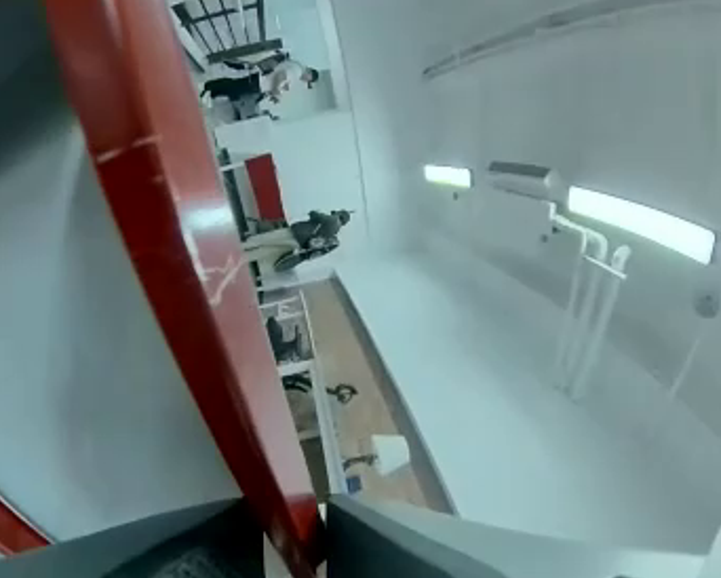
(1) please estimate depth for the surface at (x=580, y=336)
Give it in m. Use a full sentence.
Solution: The range from the camera to the surface at (x=580, y=336) is 2.29 m.
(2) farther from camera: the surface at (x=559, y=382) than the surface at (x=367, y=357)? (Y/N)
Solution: N
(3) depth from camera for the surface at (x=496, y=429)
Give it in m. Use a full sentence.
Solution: The image puts the surface at (x=496, y=429) at a depth of 2.38 m.
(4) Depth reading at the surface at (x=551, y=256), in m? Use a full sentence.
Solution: The distance from the camera to the surface at (x=551, y=256) comes out to 2.93 m.
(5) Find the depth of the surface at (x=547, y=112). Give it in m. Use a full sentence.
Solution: From the lens, the surface at (x=547, y=112) is about 2.95 m away.
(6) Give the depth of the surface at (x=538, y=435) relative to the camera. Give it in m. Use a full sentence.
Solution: From where the picture was taken, the surface at (x=538, y=435) is about 2.28 m away.
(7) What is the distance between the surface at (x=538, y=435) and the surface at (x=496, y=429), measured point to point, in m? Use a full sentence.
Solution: Measured point to point, the surface at (x=538, y=435) and the surface at (x=496, y=429) are 0.34 m apart.
